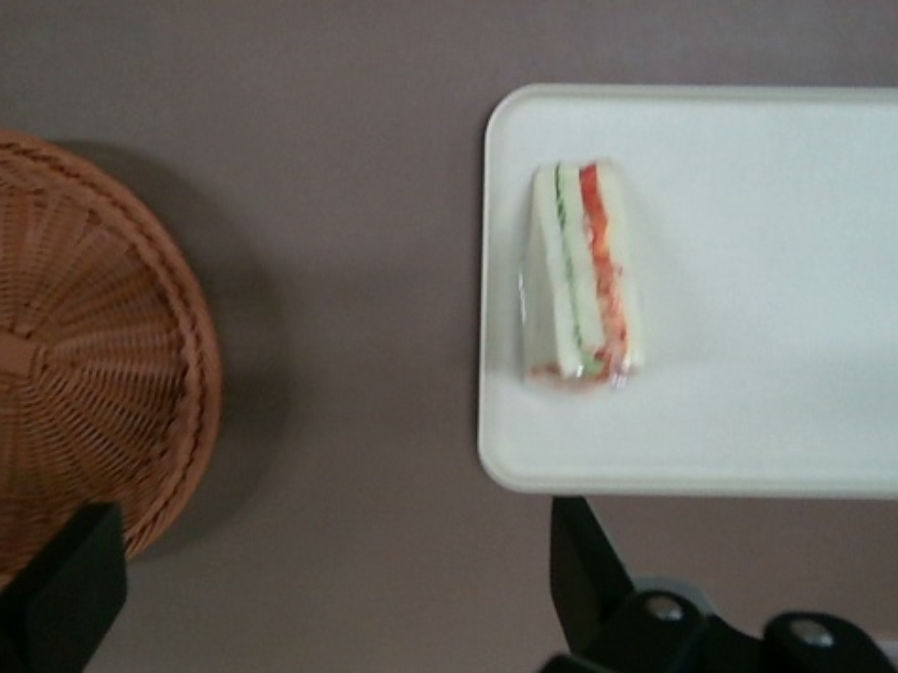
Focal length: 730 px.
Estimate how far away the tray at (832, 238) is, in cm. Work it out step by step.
Real size ≈ 27.0 cm
Opposite edges: (754, 494), (759, 89)
Size in pixels = √((759 − 754)² + (494 − 89)²) = 405 px
Distance from the camera = focal length × real size ÷ size in pixels = 730 × 27.0 ÷ 405 = 48.7 cm
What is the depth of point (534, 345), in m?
0.474
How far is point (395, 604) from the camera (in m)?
0.518
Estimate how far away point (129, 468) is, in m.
0.489
